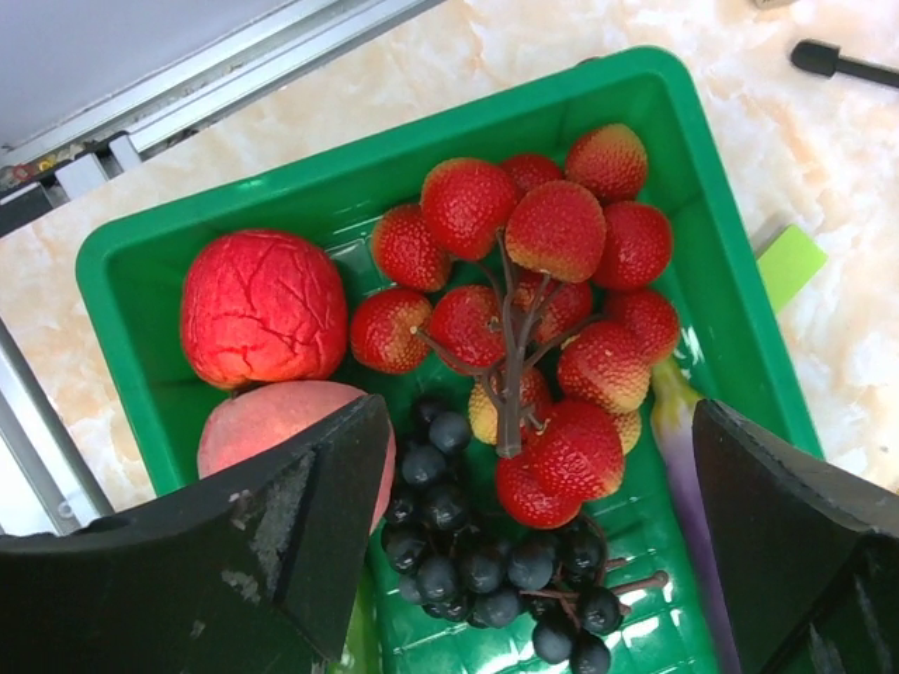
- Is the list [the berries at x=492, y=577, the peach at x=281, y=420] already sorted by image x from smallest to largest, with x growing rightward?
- No.
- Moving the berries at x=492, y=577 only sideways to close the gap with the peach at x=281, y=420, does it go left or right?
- Left.
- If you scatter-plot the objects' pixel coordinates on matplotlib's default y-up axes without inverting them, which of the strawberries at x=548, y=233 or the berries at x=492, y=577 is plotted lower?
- The strawberries.
